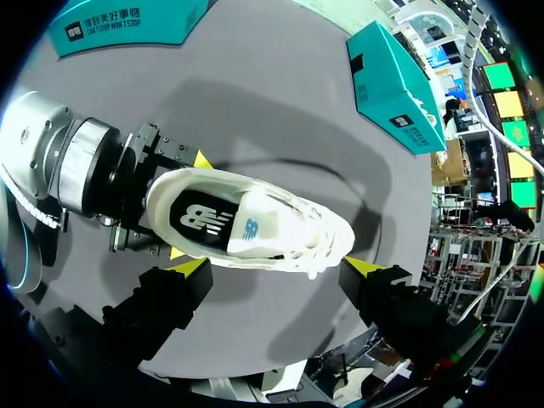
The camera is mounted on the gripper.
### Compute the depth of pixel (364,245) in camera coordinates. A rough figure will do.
Looks like 14 in.

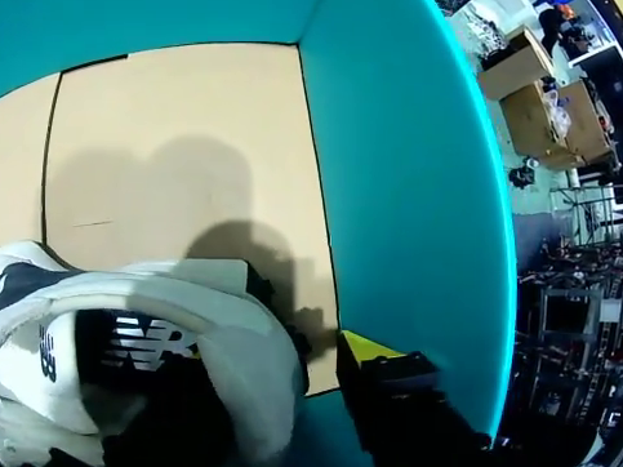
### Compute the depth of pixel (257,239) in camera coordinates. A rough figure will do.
Looks like 7 in.

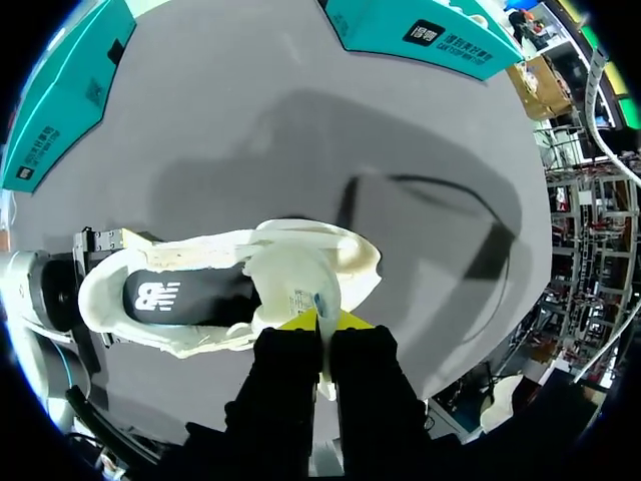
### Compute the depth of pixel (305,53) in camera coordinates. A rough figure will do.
Looks like 9 in.

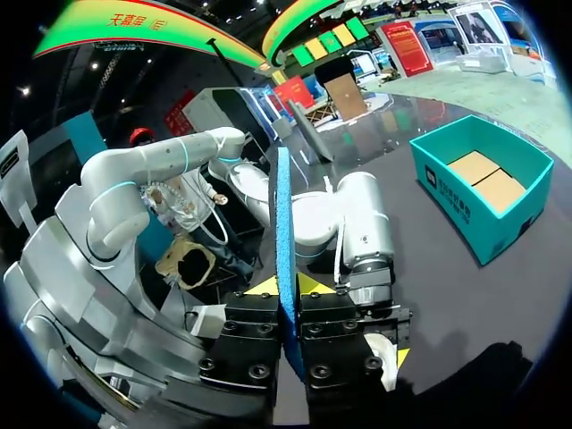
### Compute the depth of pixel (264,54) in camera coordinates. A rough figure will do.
Looks like 218 in.

